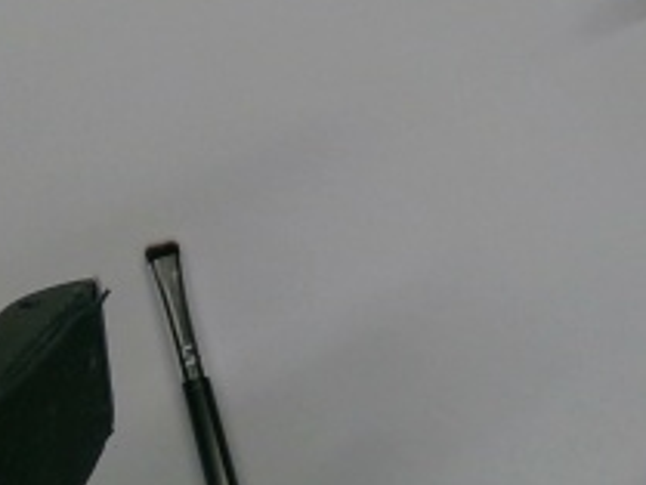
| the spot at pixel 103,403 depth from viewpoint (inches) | 3.8 |
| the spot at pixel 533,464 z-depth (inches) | 6.6 |
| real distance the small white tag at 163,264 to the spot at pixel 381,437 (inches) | Can't see any small white tag |
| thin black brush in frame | Yes |
